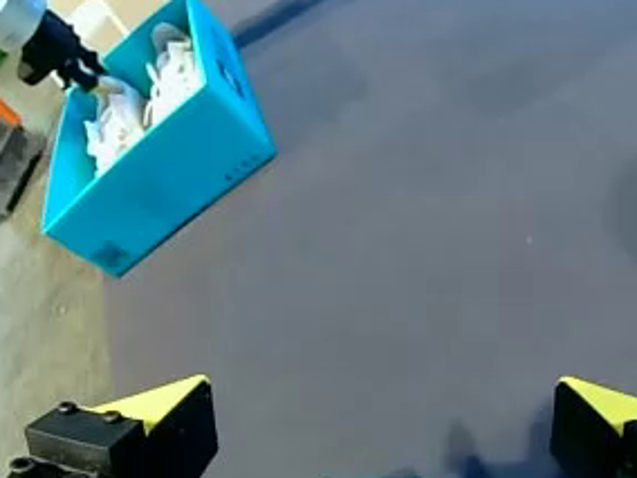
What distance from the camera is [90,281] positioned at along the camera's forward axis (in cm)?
217.2

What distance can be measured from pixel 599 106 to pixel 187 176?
0.470 meters

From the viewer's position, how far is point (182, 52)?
648 millimetres

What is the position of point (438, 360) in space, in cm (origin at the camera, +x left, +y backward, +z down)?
(-9.6, -37.0, 10.0)

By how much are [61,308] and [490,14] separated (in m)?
2.418

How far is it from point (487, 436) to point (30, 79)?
2.488ft

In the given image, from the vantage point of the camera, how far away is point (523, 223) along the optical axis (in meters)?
0.382

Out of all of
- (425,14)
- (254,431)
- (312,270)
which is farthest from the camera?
(425,14)

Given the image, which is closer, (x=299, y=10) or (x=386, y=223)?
(x=386, y=223)

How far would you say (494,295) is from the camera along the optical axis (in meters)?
0.369

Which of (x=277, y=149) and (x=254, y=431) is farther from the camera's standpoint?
(x=277, y=149)

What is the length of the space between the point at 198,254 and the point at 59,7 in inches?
94.84

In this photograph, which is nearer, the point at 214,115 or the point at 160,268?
the point at 214,115

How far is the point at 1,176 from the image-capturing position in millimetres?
3204

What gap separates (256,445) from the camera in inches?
16.55

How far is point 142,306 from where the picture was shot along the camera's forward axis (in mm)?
594

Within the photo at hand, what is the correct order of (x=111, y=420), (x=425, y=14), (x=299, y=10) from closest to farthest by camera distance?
(x=111, y=420) < (x=425, y=14) < (x=299, y=10)

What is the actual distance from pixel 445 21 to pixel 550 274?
1.220 ft

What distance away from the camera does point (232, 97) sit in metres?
0.552

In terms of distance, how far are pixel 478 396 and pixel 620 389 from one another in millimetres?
110

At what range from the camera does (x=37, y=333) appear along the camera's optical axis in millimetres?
2275

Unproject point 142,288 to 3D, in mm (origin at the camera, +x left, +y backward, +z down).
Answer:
(239, -610, 68)

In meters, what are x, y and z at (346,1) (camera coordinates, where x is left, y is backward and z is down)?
(-0.036, -0.690, -0.378)
